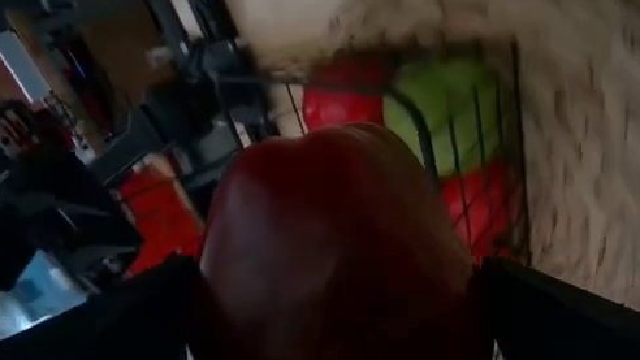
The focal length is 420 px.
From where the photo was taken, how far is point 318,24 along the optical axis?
43.1 cm

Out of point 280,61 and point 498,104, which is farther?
point 280,61

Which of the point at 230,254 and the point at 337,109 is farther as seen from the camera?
the point at 337,109

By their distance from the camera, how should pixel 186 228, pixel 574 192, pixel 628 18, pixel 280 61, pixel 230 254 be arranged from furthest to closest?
pixel 186 228, pixel 280 61, pixel 574 192, pixel 628 18, pixel 230 254

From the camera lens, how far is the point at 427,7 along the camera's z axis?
1.012 feet

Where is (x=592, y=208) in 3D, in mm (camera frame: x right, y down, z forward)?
(182, 19, 285)

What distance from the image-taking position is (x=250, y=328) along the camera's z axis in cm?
8.6

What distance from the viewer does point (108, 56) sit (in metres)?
2.103

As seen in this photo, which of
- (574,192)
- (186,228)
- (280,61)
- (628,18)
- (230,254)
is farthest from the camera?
(186,228)

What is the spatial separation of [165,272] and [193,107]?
0.503 metres

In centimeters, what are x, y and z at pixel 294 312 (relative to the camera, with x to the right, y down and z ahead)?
(-0.5, 2.7, 8.5)

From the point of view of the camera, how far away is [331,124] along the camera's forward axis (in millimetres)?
339

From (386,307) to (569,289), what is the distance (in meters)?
0.036

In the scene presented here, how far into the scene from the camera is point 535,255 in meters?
0.345

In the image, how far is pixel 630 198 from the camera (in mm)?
262

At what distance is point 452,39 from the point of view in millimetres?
307

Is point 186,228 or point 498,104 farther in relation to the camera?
point 186,228

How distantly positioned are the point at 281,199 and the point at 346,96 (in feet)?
0.819

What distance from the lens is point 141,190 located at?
2.003 metres

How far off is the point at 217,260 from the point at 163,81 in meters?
0.520

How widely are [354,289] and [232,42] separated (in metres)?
0.527

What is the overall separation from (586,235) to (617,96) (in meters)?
0.106

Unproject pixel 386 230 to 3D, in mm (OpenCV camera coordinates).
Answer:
(14, 11, 87)
